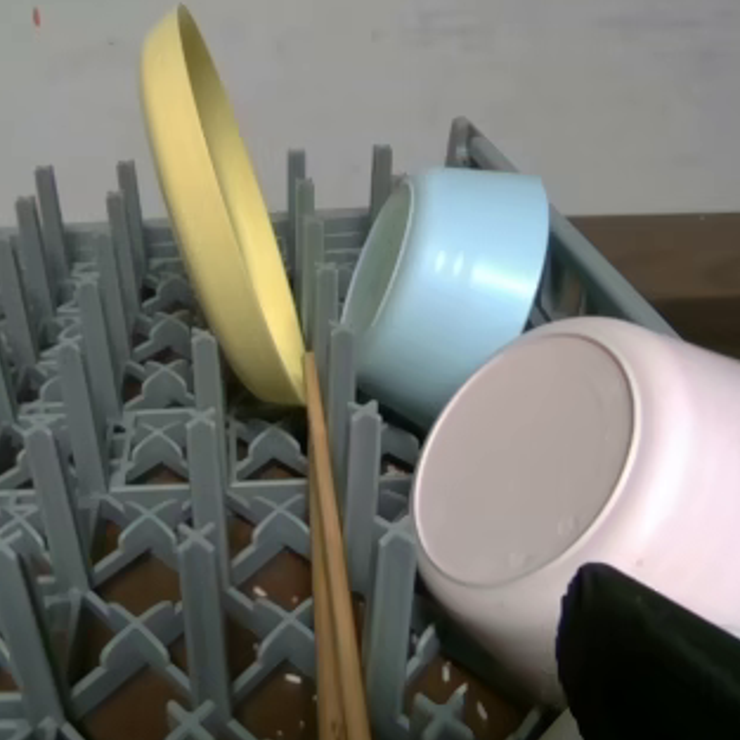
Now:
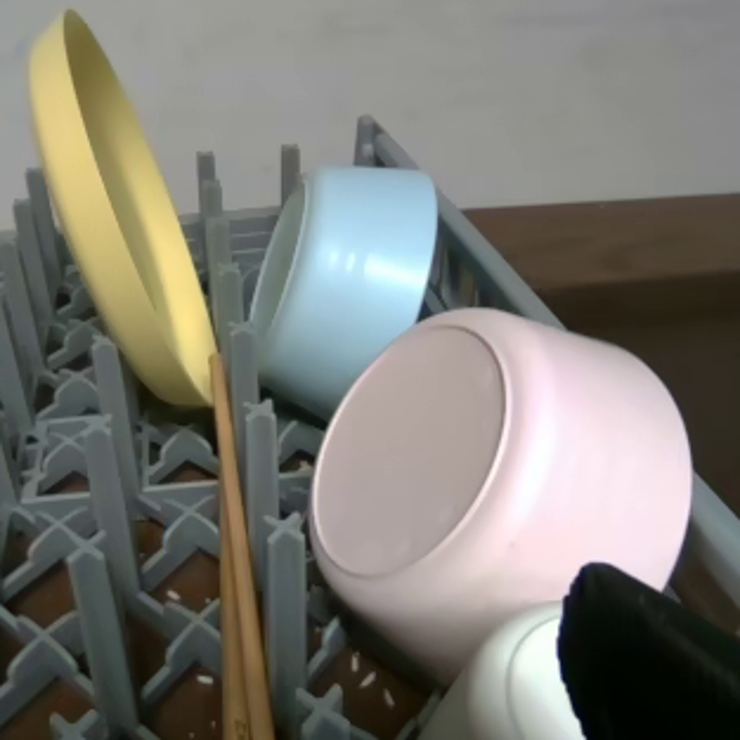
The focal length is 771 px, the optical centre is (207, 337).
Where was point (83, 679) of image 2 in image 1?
[174, 669]
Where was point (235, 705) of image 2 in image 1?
[331, 706]
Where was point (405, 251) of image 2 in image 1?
[514, 257]
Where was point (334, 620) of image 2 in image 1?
[429, 628]
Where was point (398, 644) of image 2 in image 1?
[504, 656]
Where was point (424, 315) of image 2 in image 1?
[534, 323]
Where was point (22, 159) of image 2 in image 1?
[114, 152]
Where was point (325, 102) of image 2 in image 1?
[417, 103]
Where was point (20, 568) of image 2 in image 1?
[109, 556]
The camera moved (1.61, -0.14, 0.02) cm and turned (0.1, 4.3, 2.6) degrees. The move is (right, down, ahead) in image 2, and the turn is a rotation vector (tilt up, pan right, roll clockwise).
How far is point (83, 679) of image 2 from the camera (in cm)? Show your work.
Match in image 1: (174, 669)
Lens distortion: small
Corrected for the turn = (174, 669) rotated by (-0.1, -4.3, -2.6) degrees = (131, 675)
Shift in x = 131 - 83 = 48 px
Pixels from centre = 131 - 207 = -76 px
Depth = (focal length * move right - pixels from centre * move ahead) / shift = (771 * 1.61 - (-76) * 0.02) / 48 = (1241.31 - (-1.52)) / 48 = 1242.83 / 48 = 25.9 cm
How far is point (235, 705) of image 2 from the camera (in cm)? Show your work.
Match in image 1: (331, 706)
Lens distortion: small
Corrected for the turn = (331, 706) rotated by (-0.1, -4.3, -2.6) degrees = (289, 699)
Shift in x = 289 - 235 = 54 px
Pixels from centre = 289 - 207 = 82 px
Depth = (focal length * move right - pixels from centre * move ahead) / shift = (771 * 1.61 - 82 * 0.02) / 54 = (1241.31 - 1.64) / 54 = 1239.67 / 54 = 23.0 cm
